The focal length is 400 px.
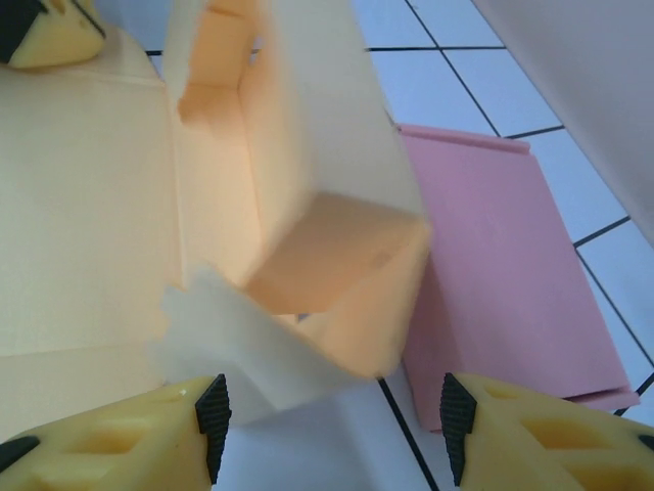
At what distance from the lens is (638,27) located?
1.126 ft

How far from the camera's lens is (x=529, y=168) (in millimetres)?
245

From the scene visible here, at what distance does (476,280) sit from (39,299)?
0.185 m

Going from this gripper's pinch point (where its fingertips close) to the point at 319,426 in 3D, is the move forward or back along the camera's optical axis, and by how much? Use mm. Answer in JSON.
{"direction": "forward", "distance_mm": 81}

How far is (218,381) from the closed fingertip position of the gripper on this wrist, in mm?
27

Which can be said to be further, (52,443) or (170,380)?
(170,380)

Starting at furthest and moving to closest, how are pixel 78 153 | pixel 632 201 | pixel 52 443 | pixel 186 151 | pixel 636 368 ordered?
pixel 632 201 > pixel 636 368 > pixel 186 151 > pixel 78 153 > pixel 52 443

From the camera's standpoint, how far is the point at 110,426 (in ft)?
0.227

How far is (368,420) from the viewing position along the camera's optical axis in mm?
183

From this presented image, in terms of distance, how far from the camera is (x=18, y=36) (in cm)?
17.2

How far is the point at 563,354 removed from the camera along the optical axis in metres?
0.189

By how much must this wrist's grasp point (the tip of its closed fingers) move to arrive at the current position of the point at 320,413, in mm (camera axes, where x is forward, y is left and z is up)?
(83, 5, -37)

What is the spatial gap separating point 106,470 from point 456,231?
174 mm

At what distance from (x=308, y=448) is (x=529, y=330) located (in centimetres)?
11.4

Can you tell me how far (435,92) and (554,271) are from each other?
17.5cm

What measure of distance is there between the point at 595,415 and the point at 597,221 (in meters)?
0.316

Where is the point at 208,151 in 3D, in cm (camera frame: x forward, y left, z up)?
(21.0, 6.1, 5.1)

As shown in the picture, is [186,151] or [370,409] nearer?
[370,409]

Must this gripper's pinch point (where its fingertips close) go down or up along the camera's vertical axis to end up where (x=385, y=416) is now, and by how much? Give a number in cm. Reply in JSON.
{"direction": "down", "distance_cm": 4.3}

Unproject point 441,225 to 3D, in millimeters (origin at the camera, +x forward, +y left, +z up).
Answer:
(196, -56, 12)

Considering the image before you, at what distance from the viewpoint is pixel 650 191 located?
0.360 meters

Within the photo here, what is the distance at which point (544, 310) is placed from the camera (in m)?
0.197

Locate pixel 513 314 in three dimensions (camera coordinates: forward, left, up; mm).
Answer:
(188, -87, -30)

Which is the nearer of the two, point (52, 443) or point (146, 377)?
point (52, 443)

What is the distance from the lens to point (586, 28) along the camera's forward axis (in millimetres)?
373

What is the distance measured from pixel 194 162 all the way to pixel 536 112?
31.6 cm

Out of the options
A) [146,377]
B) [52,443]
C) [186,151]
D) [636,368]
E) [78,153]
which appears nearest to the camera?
[52,443]
